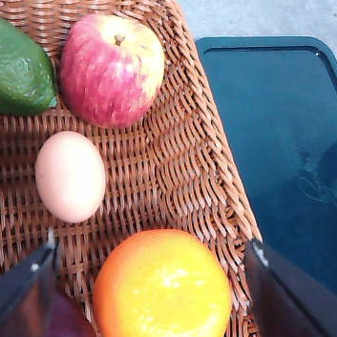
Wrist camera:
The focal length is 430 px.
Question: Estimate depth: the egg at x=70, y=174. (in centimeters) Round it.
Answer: 26 centimeters

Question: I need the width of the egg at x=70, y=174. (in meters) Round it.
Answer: 0.04 meters

